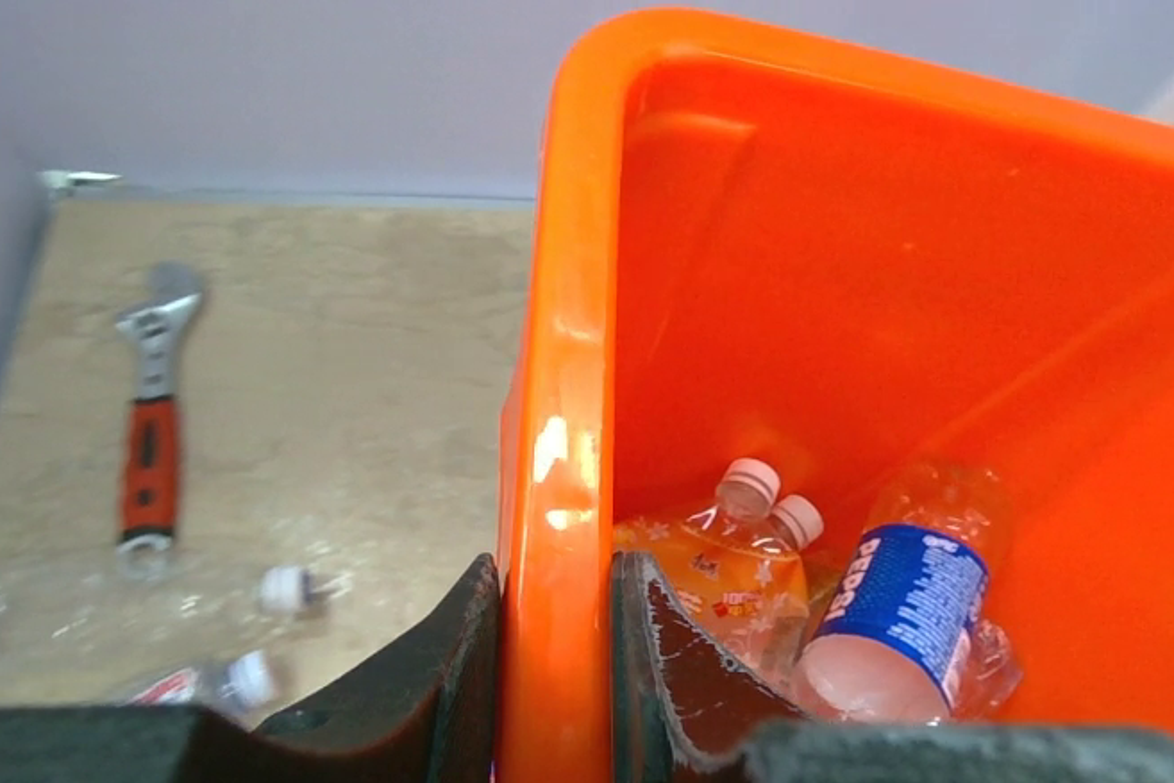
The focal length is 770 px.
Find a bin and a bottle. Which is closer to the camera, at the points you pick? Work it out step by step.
Bin: pixel (888, 260), depth: about 28.4 cm
Bottle: pixel (883, 662), depth: about 32.1 cm
Compare the depths: 28.4 < 32.1
Answer: bin
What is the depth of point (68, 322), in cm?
58.7
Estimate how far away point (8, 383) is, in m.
0.562
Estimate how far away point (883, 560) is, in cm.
35.4
